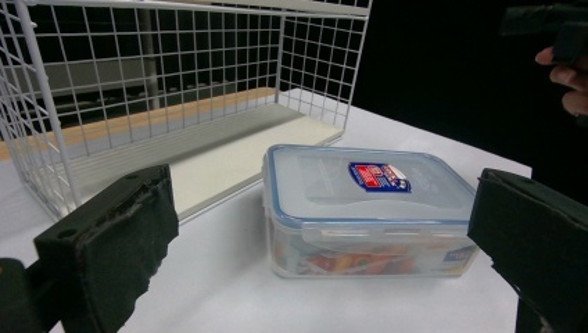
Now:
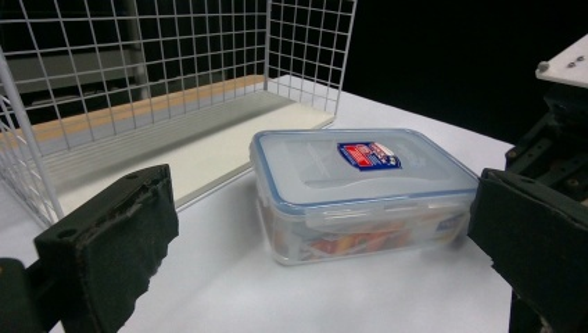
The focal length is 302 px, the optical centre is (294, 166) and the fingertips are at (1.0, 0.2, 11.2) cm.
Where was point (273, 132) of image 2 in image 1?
[287, 146]
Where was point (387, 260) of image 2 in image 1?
[390, 284]
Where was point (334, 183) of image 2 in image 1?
[338, 201]
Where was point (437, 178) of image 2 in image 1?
[447, 206]
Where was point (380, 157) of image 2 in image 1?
[390, 179]
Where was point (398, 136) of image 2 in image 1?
[415, 160]
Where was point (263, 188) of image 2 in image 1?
[267, 199]
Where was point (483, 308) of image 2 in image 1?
out of view
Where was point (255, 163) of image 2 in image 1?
[265, 174]
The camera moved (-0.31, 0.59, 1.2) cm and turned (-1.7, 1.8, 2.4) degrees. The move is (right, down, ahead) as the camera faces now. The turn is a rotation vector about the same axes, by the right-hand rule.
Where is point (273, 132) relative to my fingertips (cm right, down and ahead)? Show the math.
In image 1: (287, 146)
Lens distortion: small
With the camera's turn undone = (287, 146) rotated by (1.7, -1.8, -2.4) degrees = (276, 137)
Parallax in y = 137 - 132 = 5 px, too small to triangulate
Depth by eye ≈ 29.8 cm
Right of the camera = (x - centre x) · depth / focal length = (273 - 294) · 29.8 / 302 = -2.1 cm
Down from the camera = (y - centre y) · depth / focal length = (132 - 166) · 29.8 / 302 = -3.4 cm
Offset = (right, down, depth) - fingertips = (-2.1, -3.4, 29.8) - (1.0, 0.2, 11.2) = (-3.1, -3.6, 18.6) cm
Between the fingers? no
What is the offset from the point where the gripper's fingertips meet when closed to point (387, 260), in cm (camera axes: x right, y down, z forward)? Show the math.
In image 1: (390, 284)
Lens distortion: small
With the camera's turn undone = (390, 284) rotated by (1.7, -1.8, -2.4) degrees = (383, 269)
Parallax in y = 269 - 260 = 9 px, too small to triangulate
Depth by eye ≈ 26.2 cm
Right of the camera = (x - centre x) · depth / focal length = (387 - 294) · 26.2 / 302 = 8.1 cm
Down from the camera = (y - centre y) · depth / focal length = (260 - 166) · 26.2 / 302 = 8.2 cm
Offset = (right, down, depth) - fingertips = (8.1, 8.2, 26.2) - (1.0, 0.2, 11.2) = (7.1, 8.0, 15.0) cm
Between the fingers? no
